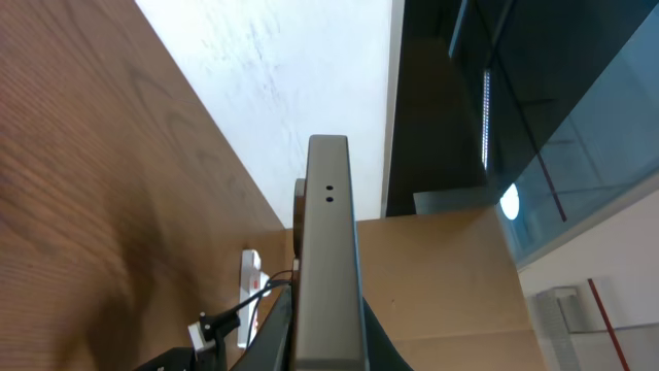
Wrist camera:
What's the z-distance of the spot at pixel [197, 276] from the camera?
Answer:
56.1 centimetres.
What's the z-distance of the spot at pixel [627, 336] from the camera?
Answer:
233.5 centimetres.
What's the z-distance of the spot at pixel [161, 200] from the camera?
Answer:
47.5 centimetres.
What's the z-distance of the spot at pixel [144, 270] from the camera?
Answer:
42.3 centimetres.
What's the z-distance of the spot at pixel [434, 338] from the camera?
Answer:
98.7 centimetres.
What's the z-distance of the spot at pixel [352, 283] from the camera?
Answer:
7.7 centimetres.
